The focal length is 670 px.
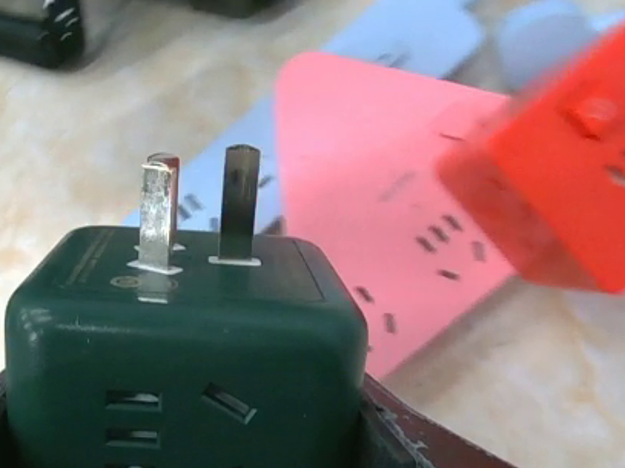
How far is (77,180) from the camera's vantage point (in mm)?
339

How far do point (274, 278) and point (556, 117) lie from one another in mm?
120

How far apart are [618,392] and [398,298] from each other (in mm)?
90

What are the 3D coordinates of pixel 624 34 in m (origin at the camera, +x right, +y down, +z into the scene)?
(0.084, -0.054, 0.202)

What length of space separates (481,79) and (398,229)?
0.323ft

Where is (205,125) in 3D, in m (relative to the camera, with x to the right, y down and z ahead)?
(-0.055, -0.055, 0.335)

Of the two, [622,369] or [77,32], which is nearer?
[622,369]

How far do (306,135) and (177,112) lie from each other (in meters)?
0.110

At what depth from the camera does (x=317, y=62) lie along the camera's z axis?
0.259 meters

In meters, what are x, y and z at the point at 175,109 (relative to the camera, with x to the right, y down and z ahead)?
(-0.071, -0.064, 0.341)

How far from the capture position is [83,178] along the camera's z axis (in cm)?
33.9

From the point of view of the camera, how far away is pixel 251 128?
287mm

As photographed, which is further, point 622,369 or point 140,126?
point 140,126

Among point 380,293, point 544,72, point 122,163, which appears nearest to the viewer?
point 380,293

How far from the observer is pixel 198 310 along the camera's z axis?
0.096 m

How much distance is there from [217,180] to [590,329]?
6.28 inches

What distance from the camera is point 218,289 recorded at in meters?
0.104

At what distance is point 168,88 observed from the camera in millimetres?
346

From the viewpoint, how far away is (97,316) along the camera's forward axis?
0.093 meters

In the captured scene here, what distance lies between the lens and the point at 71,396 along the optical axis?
0.094 meters

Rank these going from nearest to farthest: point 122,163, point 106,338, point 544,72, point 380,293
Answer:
point 106,338, point 380,293, point 544,72, point 122,163

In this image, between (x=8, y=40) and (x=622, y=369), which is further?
(x=8, y=40)

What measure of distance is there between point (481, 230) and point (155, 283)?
6.91 inches
